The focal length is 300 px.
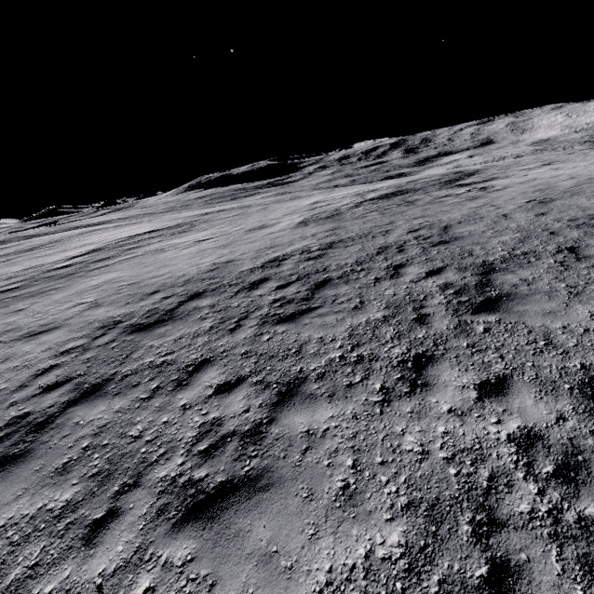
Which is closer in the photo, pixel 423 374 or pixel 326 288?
pixel 423 374

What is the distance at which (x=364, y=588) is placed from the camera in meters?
2.56

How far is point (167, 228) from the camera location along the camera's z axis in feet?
94.0

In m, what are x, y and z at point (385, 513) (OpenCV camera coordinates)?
(0.91, 2.20, 3.03)

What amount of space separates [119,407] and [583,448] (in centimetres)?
662

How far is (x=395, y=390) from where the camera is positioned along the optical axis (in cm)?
445

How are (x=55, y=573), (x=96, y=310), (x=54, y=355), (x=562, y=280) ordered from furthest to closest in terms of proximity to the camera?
(x=96, y=310) > (x=54, y=355) > (x=562, y=280) > (x=55, y=573)

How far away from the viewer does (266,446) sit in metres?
4.02

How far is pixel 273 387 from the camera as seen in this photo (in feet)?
16.4

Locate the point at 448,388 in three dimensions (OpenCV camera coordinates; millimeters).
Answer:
(2180, 1321, 4293)

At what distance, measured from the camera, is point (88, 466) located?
4.29 metres

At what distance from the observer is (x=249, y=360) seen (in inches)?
229

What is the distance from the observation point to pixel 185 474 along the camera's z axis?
12.7ft

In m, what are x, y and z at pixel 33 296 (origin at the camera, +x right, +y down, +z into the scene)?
(-12.08, -0.02, 13.68)

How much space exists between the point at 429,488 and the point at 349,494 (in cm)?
85

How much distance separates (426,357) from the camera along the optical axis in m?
4.96

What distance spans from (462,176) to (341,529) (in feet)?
92.0

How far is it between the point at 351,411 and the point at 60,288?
1552 cm

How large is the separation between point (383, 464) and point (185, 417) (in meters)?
3.08

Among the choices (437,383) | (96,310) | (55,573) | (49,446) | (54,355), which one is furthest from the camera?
(96,310)

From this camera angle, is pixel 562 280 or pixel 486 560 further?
pixel 562 280

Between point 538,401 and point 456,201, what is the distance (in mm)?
13499

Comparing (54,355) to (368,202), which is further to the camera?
(368,202)
